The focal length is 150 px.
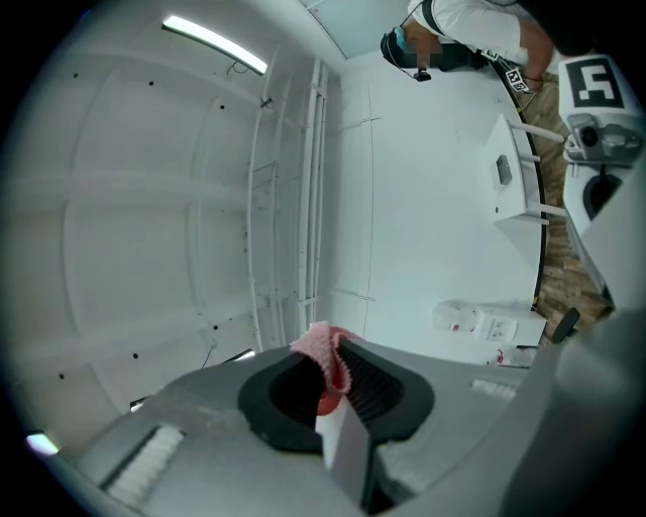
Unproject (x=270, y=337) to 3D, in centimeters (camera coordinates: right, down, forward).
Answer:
(-109.5, 152.8, 287.3)

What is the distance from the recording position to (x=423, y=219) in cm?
169.9

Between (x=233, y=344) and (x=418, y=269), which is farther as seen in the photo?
(x=233, y=344)

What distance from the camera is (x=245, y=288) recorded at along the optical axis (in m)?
2.441

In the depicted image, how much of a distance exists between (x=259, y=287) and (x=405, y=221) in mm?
2547

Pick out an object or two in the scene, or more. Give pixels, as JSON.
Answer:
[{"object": "cloth", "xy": [326, 356]}]

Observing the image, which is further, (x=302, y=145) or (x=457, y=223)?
(x=302, y=145)

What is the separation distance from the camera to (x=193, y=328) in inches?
66.75

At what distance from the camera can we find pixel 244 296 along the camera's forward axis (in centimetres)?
242.3

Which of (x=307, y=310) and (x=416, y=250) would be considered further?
(x=307, y=310)

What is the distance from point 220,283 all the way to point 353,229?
2190mm

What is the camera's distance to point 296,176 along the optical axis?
2412 millimetres

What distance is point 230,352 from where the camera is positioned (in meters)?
2.171

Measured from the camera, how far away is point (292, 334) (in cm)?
282.2

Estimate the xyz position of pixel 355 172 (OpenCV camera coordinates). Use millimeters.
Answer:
(492, -1393, 2110)

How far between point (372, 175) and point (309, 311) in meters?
2.206

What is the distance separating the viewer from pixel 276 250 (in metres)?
2.315

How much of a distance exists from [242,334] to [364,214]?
2842mm
